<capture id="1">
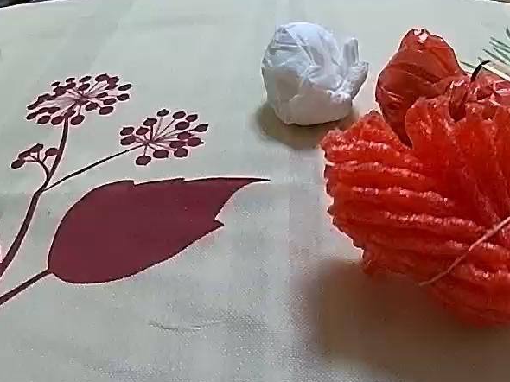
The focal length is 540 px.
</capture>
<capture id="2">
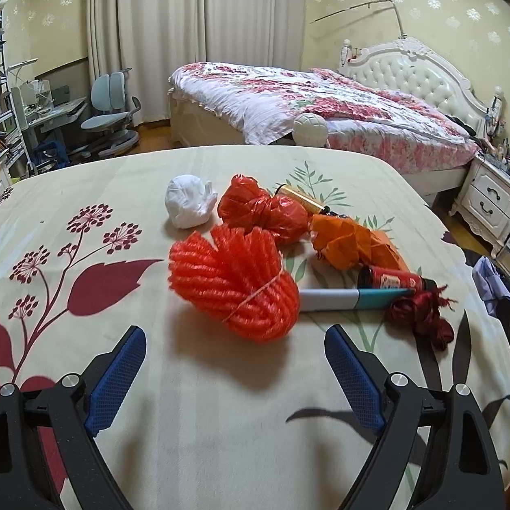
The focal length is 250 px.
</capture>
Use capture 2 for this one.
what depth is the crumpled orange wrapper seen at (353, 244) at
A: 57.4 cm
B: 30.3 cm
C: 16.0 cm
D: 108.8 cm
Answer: C
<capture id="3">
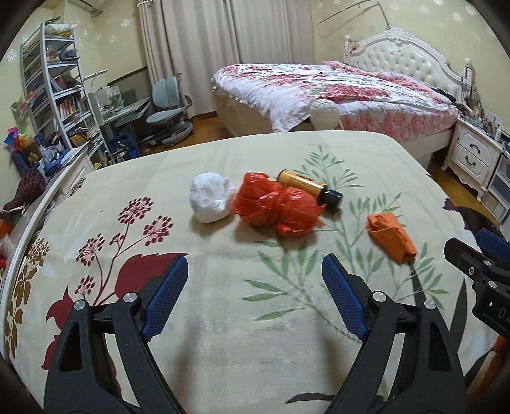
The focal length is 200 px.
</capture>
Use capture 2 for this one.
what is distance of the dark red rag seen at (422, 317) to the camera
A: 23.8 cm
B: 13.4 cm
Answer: B
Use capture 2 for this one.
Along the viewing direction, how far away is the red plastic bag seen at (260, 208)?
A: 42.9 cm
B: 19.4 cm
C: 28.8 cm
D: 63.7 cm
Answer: B
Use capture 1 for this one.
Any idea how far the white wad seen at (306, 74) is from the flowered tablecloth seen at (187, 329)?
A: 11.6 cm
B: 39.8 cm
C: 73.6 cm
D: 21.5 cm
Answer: A
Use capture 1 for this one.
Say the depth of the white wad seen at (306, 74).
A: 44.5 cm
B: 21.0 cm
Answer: B
